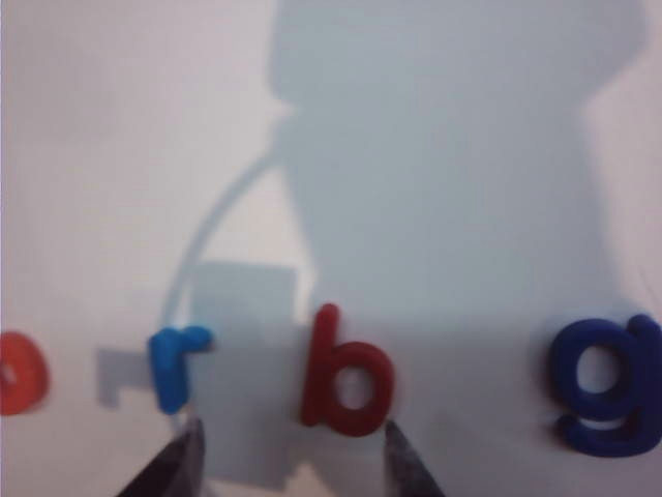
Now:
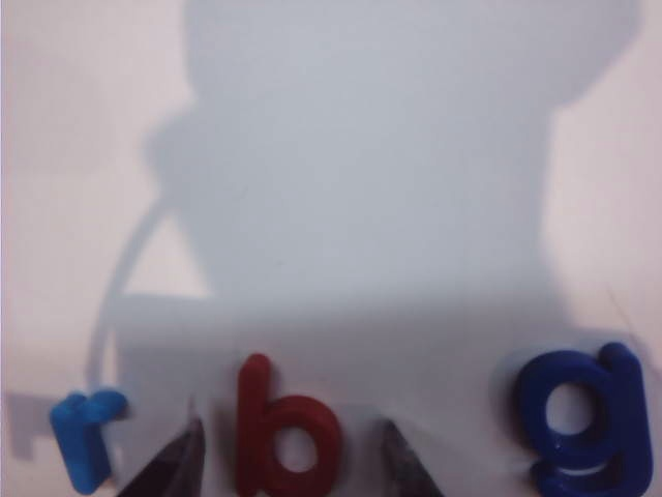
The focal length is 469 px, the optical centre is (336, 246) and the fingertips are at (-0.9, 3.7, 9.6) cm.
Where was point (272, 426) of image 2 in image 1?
[336, 367]
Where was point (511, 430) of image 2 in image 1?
[544, 386]
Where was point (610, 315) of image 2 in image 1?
[639, 290]
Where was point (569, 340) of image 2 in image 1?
[602, 310]
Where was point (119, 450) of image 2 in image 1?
[199, 379]
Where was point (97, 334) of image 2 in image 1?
[188, 276]
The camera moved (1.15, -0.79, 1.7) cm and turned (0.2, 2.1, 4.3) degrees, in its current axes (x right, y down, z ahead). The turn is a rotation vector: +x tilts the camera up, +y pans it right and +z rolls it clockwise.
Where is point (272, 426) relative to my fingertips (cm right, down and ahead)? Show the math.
In image 1: (336, 367)
Lens distortion: small
Without the rotation = (336, 367) rotated by (-0.2, -2.1, -4.3) degrees = (328, 369)
Disparity in y = 369 - 426 = -57 px
Pixels from centre = 369 - 246 = 123 px
Depth = (focal length * move down - pixels from centre * move ahead) / disparity = (469 * (-0.79) - 123 * 1.7) / (-57) = (-370.51 - 209.1) / (-57) = -579.61 / (-57) = 10.2 cm
Right of the camera = (x - centre x) * depth / focal length = (272 - 336) * 10.2 / 469 = -1.4 cm
Down from the camera = (y - centre y) * depth / focal length = (426 - 246) * 10.2 / 469 = 3.9 cm
Offset = (right, down, depth) - fingertips = (-1.4, 3.9, 10.2) - (-0.9, 3.7, 9.6) = (-0.5, 0.2, 0.6) cm
Between the fingers? yes
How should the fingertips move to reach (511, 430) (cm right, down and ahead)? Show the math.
In image 1: (544, 386)
Lens distortion: small
Without the rotation = (544, 386) rotated by (-0.2, -2.1, -4.3) degrees = (534, 370)
Disparity in y = 370 - 430 = -60 px
Pixels from centre = 370 - 246 = 124 px
Depth = (focal length * move down - pixels from centre * move ahead) / disparity = (469 * (-0.79) - 124 * 1.7) / (-60) = (-370.51 - 210.8) / (-60) = -581.31 / (-60) = 9.7 cm
Right of the camera = (x - centre x) * depth / focal length = (511 - 336) * 9.7 / 469 = 3.6 cm
Down from the camera = (y - centre y) * depth / focal length = (430 - 246) * 9.7 / 469 = 3.8 cm
Offset = (right, down, depth) - fingertips = (3.6, 3.8, 9.7) - (-0.9, 3.7, 9.6) = (4.5, 0.1, 0.1) cm
Between the fingers? maybe
